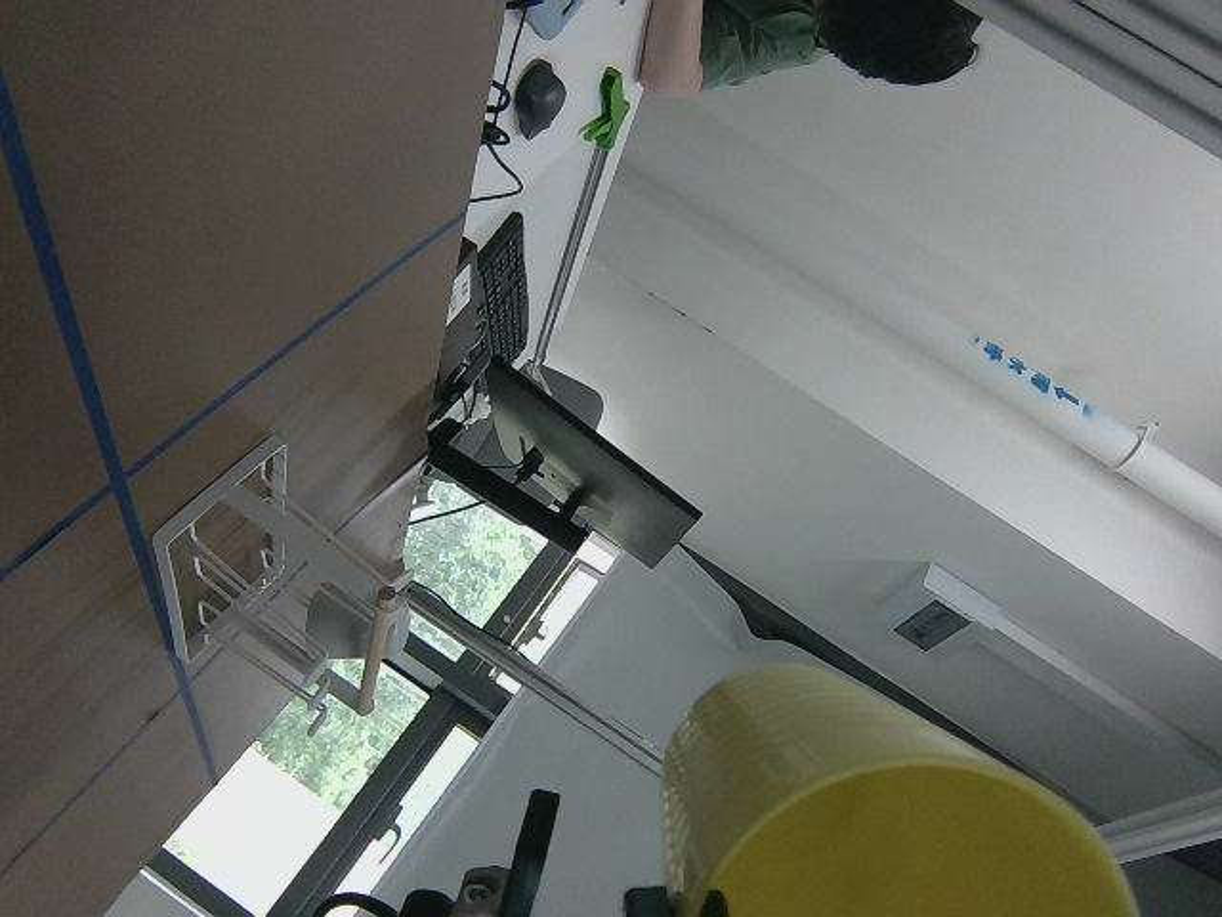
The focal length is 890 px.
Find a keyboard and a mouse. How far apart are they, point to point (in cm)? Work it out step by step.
Keyboard: at (503, 262), depth ~ 126.8 cm
Mouse: at (541, 90), depth ~ 102.3 cm
Gap across the image ~ 16.1 cm
Depth gap = 126.8 - 102.3 = 24.5 cm
Total distance = sqrt(gap across the image**2 + depth gap**2) = sqrt(16.1**2 + 24.5**2) = 29.3 cm
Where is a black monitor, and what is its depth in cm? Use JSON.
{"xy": [600, 491], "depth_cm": 120.7}
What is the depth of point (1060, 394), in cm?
243.4
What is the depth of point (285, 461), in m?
0.77
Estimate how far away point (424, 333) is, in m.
0.92
